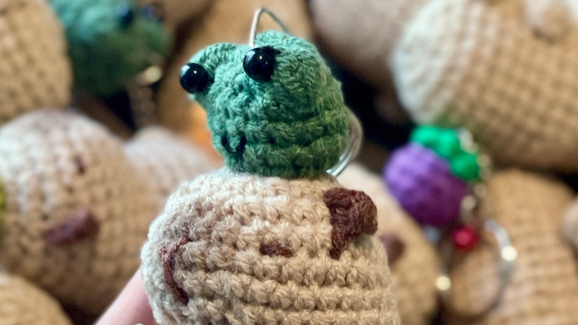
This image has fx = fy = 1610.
Q: Do you know how wide the silver keychain ring seen at (502, 267) is? Use millimetres.
A: 29 millimetres or so.
Q: Any idea how wide the green crochet frog charm seen at (271, 105) is? Use millimetres.
A: 36 millimetres, roughly.
